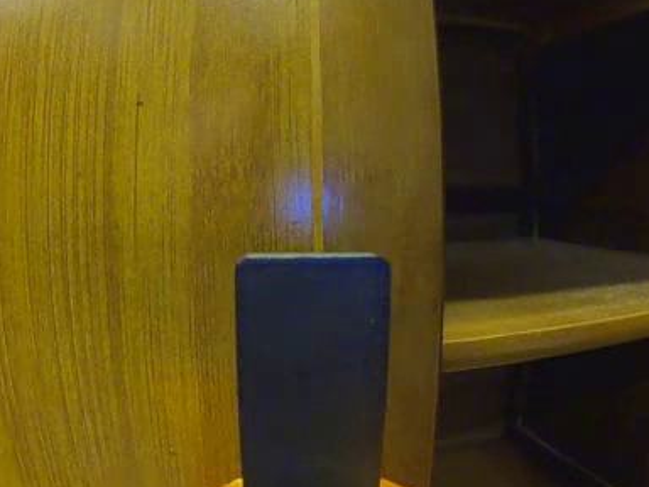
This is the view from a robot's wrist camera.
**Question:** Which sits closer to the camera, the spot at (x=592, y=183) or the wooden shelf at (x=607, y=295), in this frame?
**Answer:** the wooden shelf at (x=607, y=295)

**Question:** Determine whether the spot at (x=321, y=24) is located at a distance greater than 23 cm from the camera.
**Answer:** no

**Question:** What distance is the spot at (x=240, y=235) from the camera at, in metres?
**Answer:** around 0.141 m

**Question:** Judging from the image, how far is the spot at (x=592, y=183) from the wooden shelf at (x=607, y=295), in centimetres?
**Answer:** around 22.8 cm

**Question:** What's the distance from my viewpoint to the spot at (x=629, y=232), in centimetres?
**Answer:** around 38.3 cm

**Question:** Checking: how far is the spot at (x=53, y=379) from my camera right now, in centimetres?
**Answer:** around 13.3 cm

